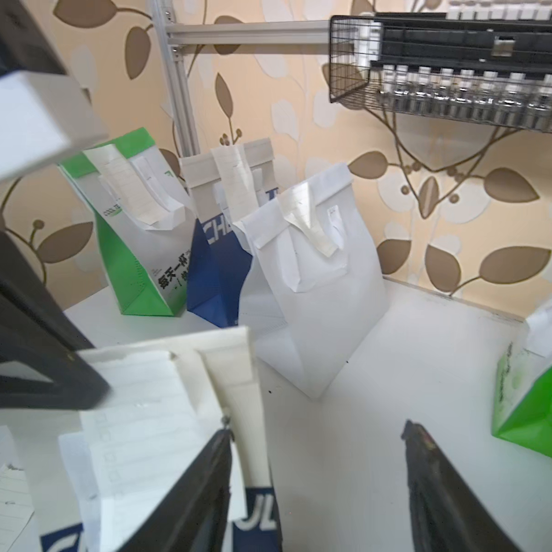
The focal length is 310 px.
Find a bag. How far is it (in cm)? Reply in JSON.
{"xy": [314, 294], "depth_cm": 43.3}
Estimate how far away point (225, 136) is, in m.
0.746
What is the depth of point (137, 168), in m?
0.541
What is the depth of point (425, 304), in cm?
60.4
